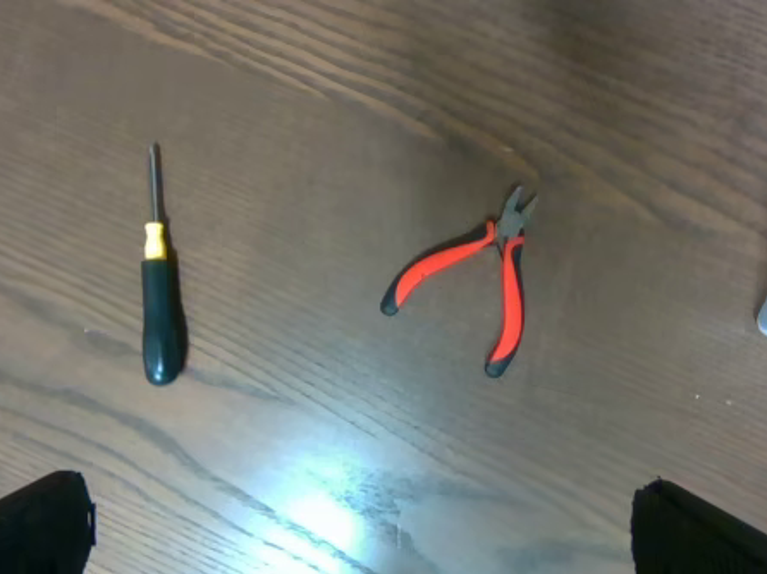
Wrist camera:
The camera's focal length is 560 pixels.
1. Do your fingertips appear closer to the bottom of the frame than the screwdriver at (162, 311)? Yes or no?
yes
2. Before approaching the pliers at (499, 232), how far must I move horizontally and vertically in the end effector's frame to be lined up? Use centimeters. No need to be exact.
right: 8 centimeters, down: 3 centimeters
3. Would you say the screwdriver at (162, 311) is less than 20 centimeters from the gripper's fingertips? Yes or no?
no
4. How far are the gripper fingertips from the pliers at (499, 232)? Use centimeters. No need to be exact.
about 26 centimeters
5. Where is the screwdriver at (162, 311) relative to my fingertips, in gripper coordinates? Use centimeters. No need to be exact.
left: 12 centimeters, down: 8 centimeters, forward: 23 centimeters
